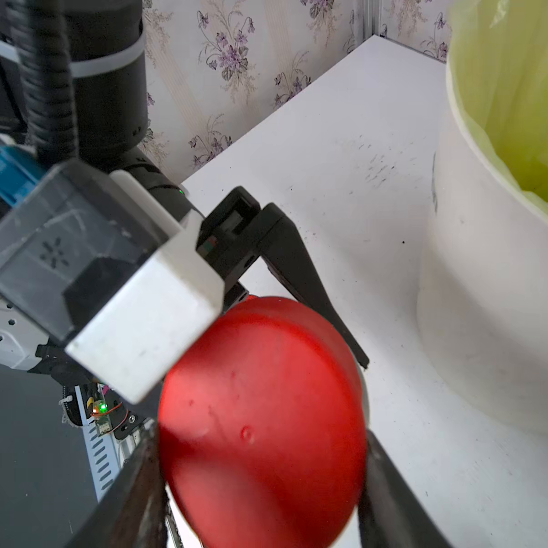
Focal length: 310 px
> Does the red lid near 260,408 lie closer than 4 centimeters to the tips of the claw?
yes
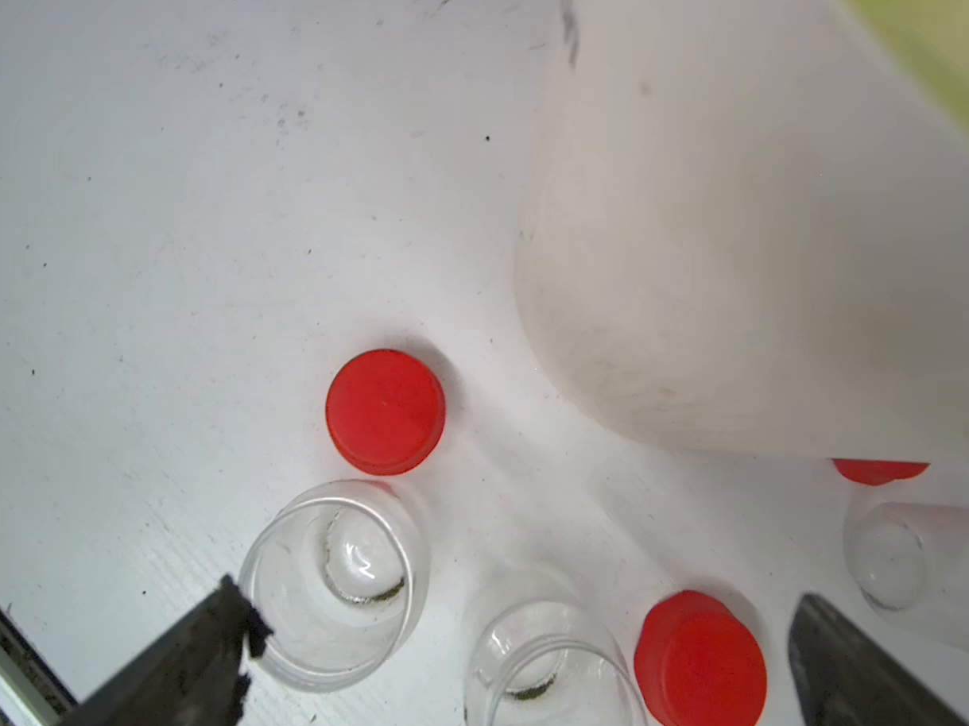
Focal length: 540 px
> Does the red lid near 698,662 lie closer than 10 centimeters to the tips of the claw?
no
